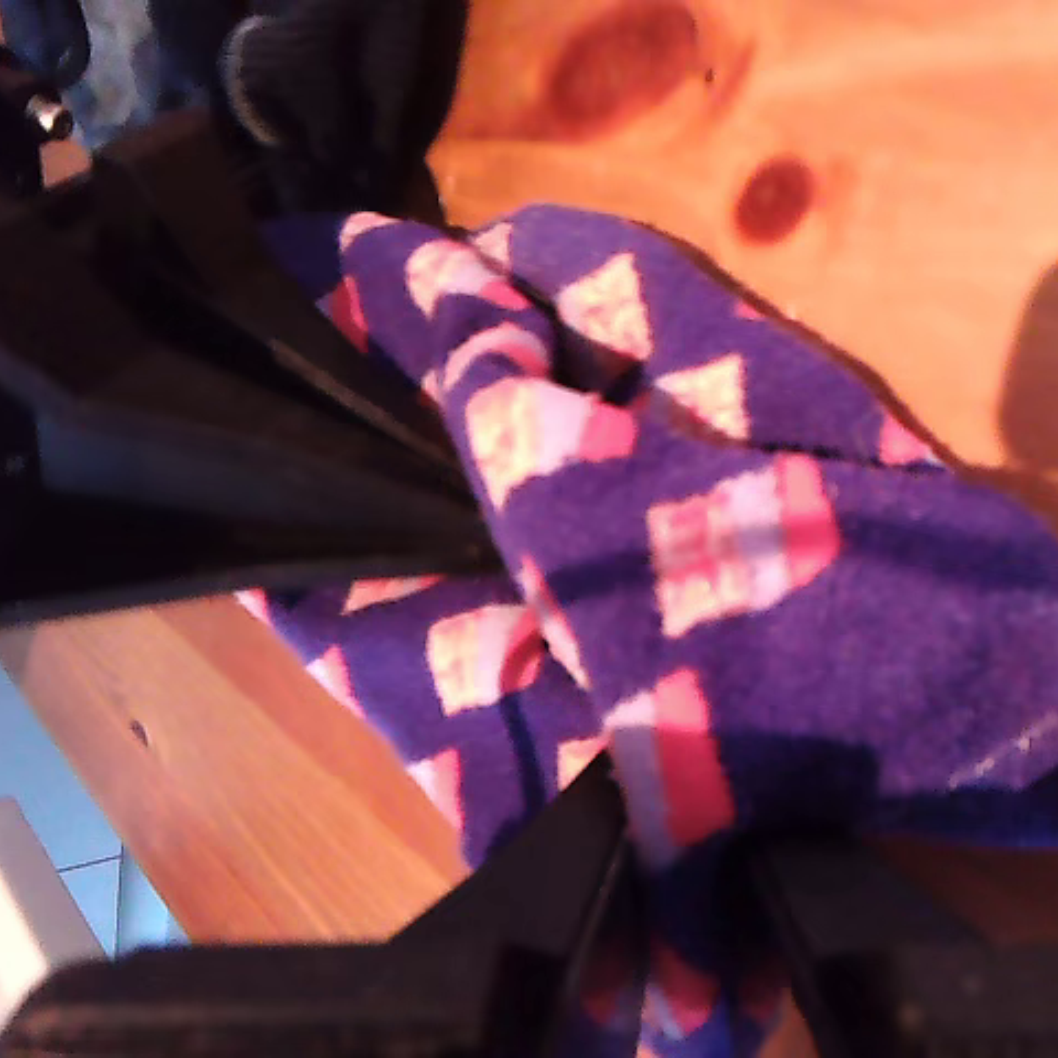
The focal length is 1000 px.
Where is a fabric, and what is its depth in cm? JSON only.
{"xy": [810, 629], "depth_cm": 9.8}
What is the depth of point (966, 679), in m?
0.093
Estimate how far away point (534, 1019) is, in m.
0.064
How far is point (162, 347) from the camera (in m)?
0.141
